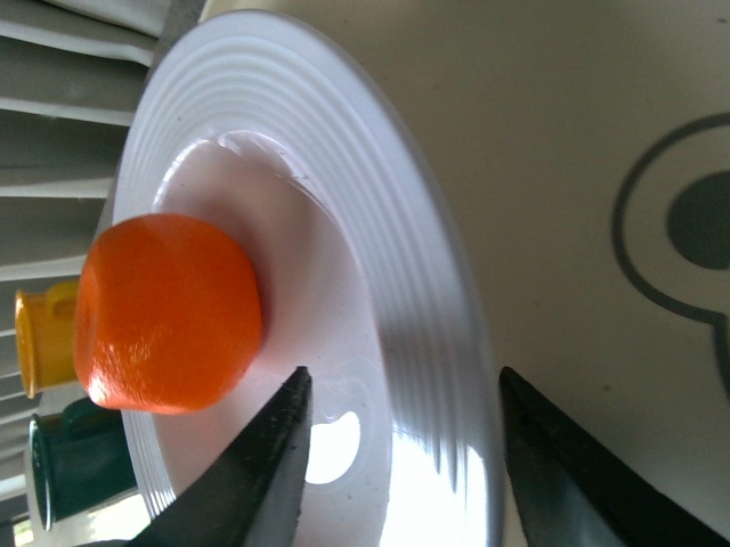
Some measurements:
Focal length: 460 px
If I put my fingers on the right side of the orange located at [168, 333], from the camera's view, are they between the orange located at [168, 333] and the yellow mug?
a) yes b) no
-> b)
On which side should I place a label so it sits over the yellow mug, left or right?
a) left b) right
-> a)
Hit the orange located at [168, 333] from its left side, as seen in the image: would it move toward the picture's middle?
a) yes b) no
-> a)
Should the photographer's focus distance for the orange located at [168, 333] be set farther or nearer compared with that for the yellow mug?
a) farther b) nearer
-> b)
